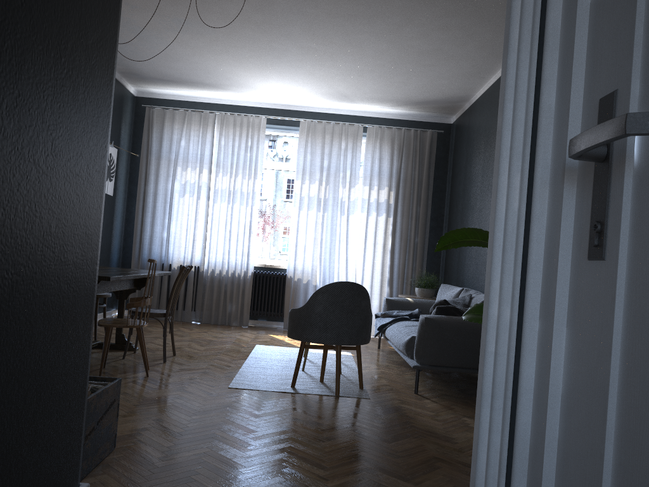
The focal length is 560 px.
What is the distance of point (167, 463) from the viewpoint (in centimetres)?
245

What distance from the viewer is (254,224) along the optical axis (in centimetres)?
738

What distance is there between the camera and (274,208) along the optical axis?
779 cm

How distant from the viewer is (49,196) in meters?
1.59

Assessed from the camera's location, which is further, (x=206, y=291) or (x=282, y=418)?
(x=206, y=291)

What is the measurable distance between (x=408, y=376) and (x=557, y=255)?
427 centimetres

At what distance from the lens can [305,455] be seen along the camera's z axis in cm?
270

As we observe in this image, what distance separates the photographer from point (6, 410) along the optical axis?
1448 millimetres

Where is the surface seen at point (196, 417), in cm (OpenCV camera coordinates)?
(-72, 93, 317)

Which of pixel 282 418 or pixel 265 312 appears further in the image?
pixel 265 312

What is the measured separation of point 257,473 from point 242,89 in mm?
5524

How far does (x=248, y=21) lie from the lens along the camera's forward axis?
4.98 meters

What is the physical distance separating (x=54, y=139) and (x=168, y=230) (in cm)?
591

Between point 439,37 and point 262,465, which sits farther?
point 439,37

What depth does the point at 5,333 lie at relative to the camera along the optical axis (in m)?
1.41

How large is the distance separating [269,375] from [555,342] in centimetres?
386

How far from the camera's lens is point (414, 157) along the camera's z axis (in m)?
7.45

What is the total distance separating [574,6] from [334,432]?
2.68 m

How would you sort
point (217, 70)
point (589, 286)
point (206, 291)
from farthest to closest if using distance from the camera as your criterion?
point (206, 291), point (217, 70), point (589, 286)

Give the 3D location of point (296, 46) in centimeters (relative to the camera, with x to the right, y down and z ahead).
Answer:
(-27, -200, 547)

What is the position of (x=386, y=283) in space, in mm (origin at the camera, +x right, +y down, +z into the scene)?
(820, 402, 7378)

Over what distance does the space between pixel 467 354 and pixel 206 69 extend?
4320 millimetres

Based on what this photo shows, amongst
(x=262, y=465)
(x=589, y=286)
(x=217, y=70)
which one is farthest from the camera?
(x=217, y=70)
